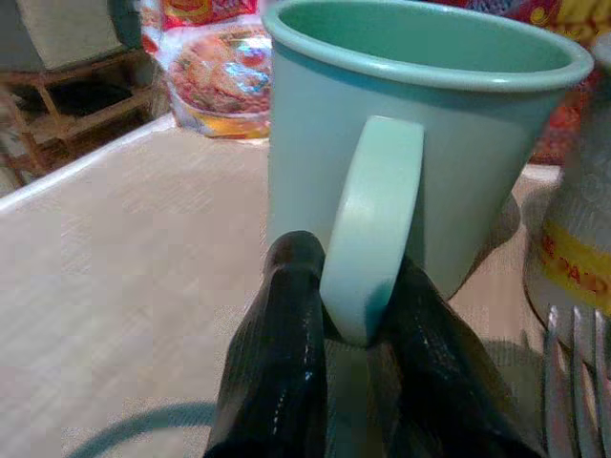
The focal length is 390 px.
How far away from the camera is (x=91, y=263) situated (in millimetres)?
161

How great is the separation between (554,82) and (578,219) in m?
0.038

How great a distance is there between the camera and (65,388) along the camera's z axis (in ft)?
0.369

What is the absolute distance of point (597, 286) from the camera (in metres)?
0.102

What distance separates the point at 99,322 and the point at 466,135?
0.423ft

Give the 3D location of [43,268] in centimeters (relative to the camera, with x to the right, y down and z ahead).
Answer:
(-10.9, 1.8, 16.0)

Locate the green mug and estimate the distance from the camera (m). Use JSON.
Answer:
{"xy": [420, 144], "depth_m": 0.082}

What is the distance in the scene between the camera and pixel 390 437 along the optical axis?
0.071m

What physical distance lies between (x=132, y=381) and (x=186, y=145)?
181 millimetres

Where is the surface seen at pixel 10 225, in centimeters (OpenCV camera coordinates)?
(-14.6, 0.0, 19.0)

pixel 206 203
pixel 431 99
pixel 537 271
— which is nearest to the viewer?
pixel 431 99

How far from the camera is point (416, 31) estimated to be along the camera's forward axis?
0.506 feet

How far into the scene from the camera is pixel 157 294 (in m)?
0.143

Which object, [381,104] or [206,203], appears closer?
[381,104]

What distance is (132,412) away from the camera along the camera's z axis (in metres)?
0.105

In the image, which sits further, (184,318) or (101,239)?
(101,239)

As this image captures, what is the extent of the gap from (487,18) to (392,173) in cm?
10.3

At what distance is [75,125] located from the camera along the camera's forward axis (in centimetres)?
119.0
